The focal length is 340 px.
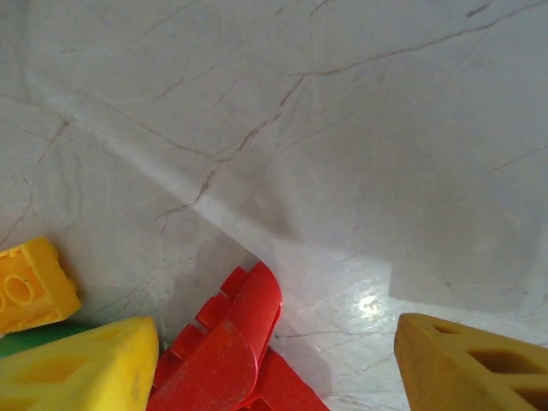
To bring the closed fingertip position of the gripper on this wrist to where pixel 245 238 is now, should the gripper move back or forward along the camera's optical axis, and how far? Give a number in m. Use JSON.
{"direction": "forward", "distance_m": 0.018}

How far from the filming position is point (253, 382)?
87 mm

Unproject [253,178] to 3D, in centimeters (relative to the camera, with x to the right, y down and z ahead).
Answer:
(-0.5, -0.9, 10.4)

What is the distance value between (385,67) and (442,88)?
0.01 m

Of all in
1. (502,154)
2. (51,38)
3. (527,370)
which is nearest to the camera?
(527,370)

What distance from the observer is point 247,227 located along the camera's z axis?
0.11 meters

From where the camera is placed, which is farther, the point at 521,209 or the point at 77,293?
the point at 77,293

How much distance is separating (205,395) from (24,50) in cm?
12.3

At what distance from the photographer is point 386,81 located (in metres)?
0.09

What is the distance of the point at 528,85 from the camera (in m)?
0.08

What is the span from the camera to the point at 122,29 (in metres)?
0.10

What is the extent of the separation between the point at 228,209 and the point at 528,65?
0.09 m

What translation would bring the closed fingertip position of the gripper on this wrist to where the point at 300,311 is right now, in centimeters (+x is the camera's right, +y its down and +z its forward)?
(0.9, 0.0, 2.1)

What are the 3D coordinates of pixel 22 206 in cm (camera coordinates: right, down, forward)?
(-9.7, 0.0, 13.1)

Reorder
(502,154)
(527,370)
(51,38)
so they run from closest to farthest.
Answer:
(527,370) < (502,154) < (51,38)

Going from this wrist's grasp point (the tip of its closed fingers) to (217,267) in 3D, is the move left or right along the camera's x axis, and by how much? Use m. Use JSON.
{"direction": "left", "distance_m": 0.020}

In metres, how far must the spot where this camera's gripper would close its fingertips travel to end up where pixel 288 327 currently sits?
0.03

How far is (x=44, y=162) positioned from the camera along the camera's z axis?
0.399 feet

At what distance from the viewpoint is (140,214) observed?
118 mm

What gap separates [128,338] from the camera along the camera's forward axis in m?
0.08

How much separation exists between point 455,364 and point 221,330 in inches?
2.05

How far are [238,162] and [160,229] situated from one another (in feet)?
0.13

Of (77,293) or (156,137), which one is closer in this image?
(156,137)

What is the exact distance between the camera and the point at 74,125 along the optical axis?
0.11m

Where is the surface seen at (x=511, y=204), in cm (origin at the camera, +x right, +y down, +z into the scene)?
(6.4, -0.1, 8.9)

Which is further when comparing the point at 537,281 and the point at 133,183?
the point at 133,183

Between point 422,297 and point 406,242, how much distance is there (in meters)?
0.02
